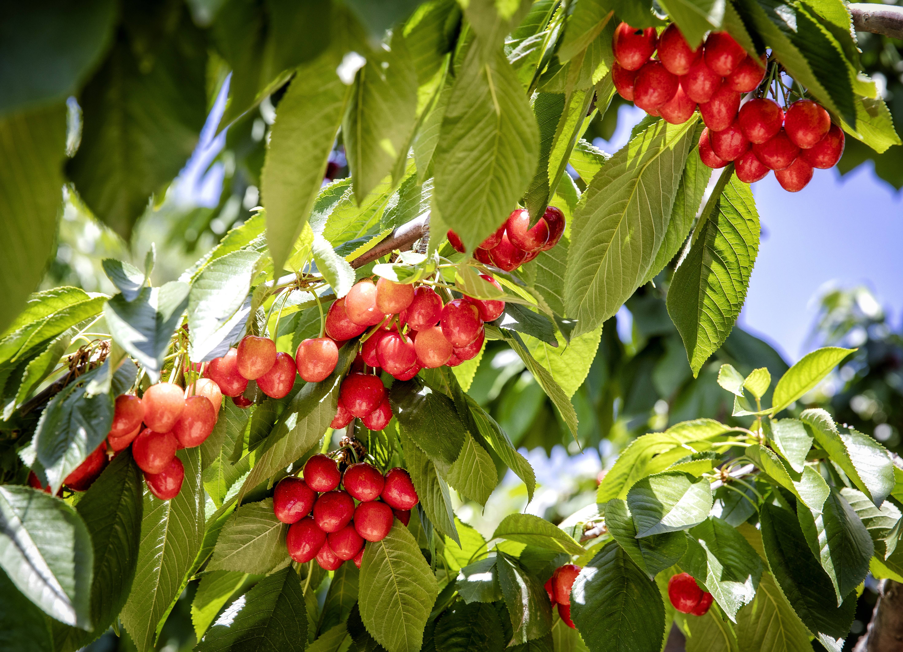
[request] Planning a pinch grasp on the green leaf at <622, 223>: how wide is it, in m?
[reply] That'd be about 0.048 m.
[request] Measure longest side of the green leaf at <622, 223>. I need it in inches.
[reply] I'd guess 4.8 in.
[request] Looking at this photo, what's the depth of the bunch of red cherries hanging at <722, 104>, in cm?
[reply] 44.2 cm from the camera.
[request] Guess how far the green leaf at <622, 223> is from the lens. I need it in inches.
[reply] About 20.0 in from the camera.
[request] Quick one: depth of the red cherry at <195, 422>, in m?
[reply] Depth: 0.440 m.
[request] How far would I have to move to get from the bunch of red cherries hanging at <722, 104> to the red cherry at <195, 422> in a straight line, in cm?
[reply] About 28.6 cm apart.
